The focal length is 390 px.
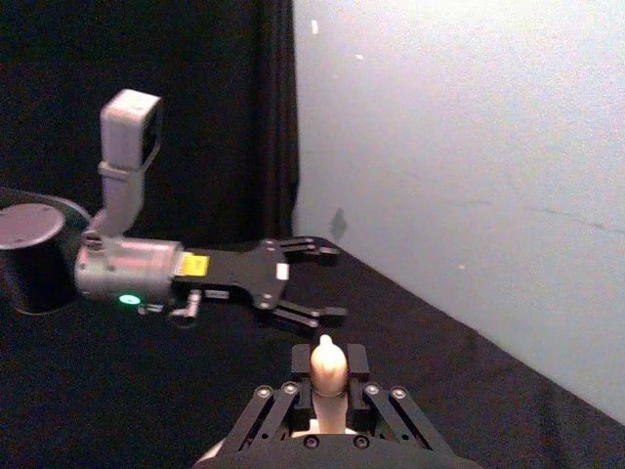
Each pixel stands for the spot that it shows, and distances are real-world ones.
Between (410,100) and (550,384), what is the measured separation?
41.5cm

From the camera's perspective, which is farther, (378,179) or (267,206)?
(267,206)

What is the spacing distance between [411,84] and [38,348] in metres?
0.597

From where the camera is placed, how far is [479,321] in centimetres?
50.9

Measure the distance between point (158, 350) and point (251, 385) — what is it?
129 mm

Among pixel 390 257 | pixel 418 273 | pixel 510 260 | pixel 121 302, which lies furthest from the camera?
pixel 390 257

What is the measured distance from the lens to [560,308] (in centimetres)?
40.7

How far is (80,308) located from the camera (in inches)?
20.76

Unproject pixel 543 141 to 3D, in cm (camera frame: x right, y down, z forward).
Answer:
(24.6, -9.9, 40.3)

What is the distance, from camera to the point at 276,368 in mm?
422

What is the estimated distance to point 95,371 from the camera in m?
0.402

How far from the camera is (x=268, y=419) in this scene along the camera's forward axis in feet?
0.384

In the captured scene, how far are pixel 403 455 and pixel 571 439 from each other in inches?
13.44

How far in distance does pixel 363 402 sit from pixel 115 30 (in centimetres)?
90.3

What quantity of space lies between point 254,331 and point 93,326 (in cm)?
20.4

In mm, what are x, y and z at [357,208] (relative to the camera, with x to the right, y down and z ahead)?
(92, -51, 747)

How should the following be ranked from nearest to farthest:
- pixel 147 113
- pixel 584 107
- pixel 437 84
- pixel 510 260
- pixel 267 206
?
pixel 147 113, pixel 584 107, pixel 510 260, pixel 437 84, pixel 267 206

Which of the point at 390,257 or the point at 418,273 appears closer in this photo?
the point at 418,273

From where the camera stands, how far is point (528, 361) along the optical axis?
448 mm

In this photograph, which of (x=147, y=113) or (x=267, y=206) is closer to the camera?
(x=147, y=113)

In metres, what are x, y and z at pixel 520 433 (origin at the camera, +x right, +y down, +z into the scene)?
(0.187, 0.178, 0.341)

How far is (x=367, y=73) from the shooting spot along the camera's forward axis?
66.7 cm

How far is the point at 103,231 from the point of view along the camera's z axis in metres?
0.298
